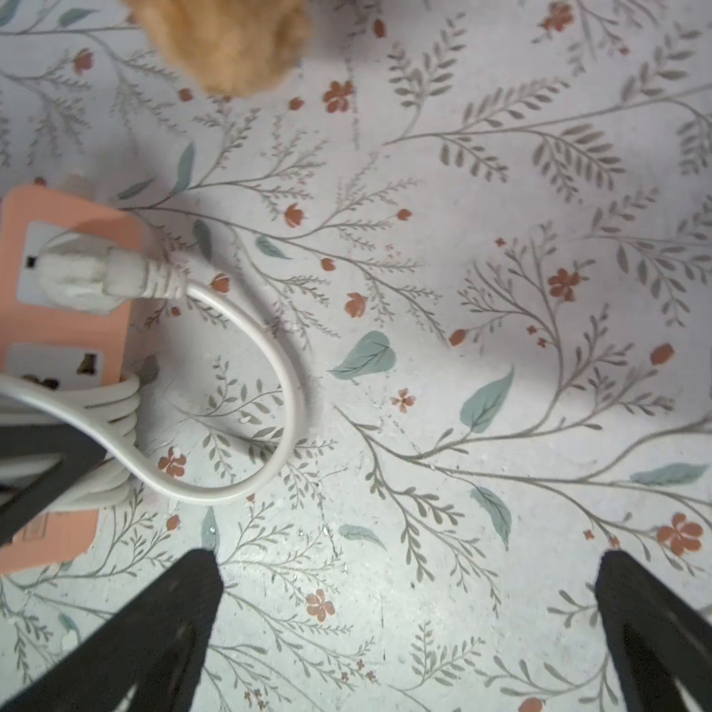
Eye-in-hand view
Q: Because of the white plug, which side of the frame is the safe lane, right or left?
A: right
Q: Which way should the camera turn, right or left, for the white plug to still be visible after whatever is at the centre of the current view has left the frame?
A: left
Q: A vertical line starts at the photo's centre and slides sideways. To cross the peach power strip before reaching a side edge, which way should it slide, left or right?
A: left
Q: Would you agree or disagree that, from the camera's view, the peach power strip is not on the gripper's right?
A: agree
